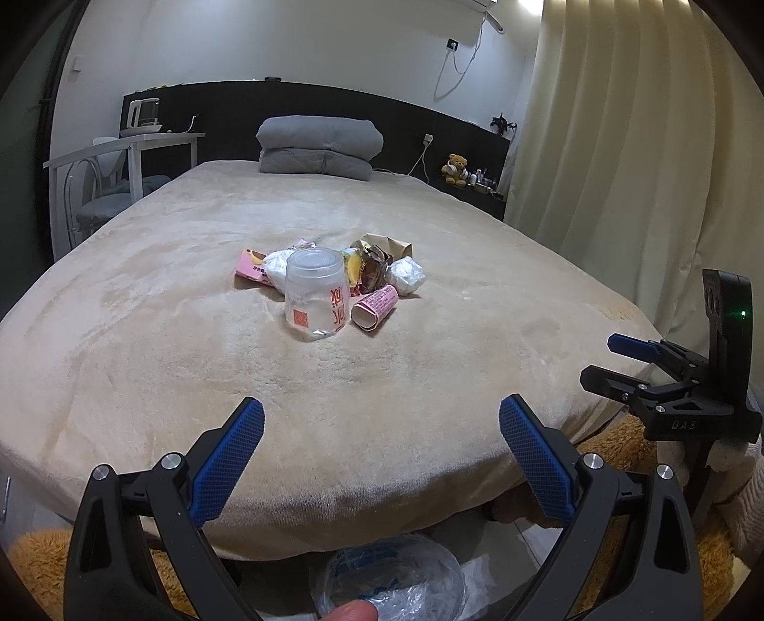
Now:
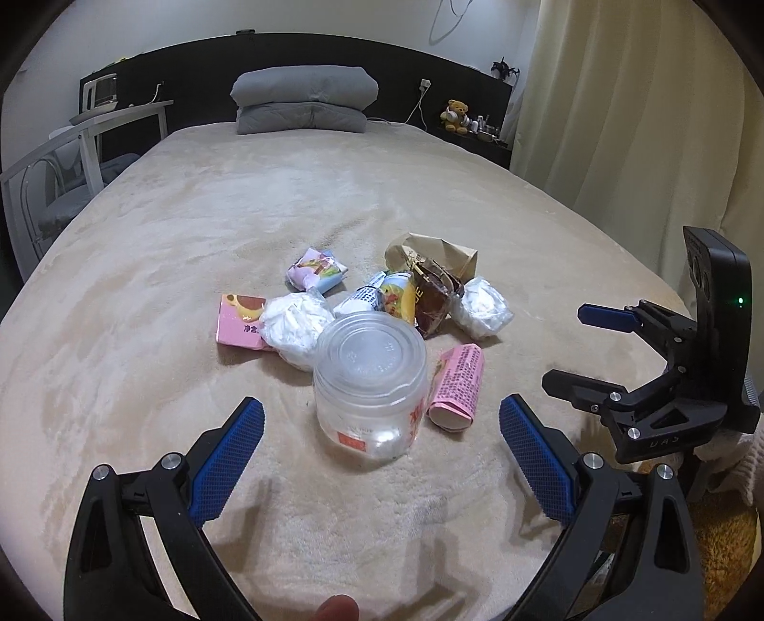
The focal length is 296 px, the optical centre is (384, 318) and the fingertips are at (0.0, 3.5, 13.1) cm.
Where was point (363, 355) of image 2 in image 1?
[308, 257]
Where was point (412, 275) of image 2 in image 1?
[361, 253]
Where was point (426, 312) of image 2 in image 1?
[367, 274]
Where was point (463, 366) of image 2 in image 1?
[378, 292]
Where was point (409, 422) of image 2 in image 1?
[331, 299]
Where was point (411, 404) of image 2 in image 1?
[331, 283]
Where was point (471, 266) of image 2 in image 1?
[406, 253]
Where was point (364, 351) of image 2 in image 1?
[311, 258]
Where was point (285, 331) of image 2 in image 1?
[276, 265]
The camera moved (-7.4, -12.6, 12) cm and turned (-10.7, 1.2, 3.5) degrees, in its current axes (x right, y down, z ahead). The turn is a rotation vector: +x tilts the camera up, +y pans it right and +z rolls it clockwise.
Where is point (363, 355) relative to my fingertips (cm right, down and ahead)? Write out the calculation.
Match in image 1: (308, 257)
Lens distortion: small
Without the rotation = (308, 257) rotated by (10.7, -1.2, -3.5) degrees = (291, 201)
Disparity in y = 201 - 355 = -154 px
Pixels from centre = 201 - 318 = -117 px
Depth = (focal length * move down - pixels from centre * move ahead) / disparity = (296 * (-12.6) - (-117) * 12) / (-154) = (-3729.6 - (-1404)) / (-154) = -2325.6 / (-154) = 15.1 cm
Right of the camera = (x - centre x) * depth / focal length = (363 - 384) * 15.1 / 296 = -1.1 cm
Down from the camera = (y - centre y) * depth / focal length = (355 - 318) * 15.1 / 296 = 1.9 cm
Offset = (right, down, depth) - fingertips = (-1.1, 1.9, 15.1) - (0.0, 3.5, 13.1) = (-1.1, -1.6, 2.0) cm
Between the fingers? no
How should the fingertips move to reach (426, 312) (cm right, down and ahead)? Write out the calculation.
Match in image 1: (367, 274)
Lens distortion: small
Without the rotation = (367, 274) rotated by (10.7, -1.2, -3.5) degrees = (355, 216)
Disparity in y = 216 - 312 = -96 px
Pixels from centre = 216 - 318 = -102 px
Depth = (focal length * move down - pixels from centre * move ahead) / disparity = (296 * (-12.6) - (-102) * 12) / (-96) = (-3729.6 - (-1224)) / (-96) = -2505.6 / (-96) = 26.1 cm
Right of the camera = (x - centre x) * depth / focal length = (426 - 384) * 26.1 / 296 = 3.7 cm
Down from the camera = (y - centre y) * depth / focal length = (312 - 318) * 26.1 / 296 = -0.5 cm
Offset = (right, down, depth) - fingertips = (3.7, -0.5, 26.1) - (0.0, 3.5, 13.1) = (3.7, -4.0, 13.0) cm
Between the fingers? no
